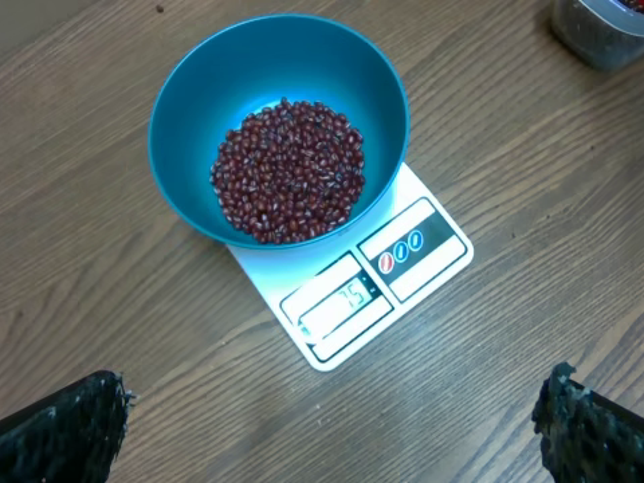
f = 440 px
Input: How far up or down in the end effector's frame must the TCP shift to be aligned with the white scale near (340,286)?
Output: 10.2 cm down
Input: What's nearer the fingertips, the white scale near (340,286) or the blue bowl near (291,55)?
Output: The white scale
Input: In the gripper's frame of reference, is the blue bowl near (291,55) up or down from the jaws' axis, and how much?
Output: 5.5 cm up
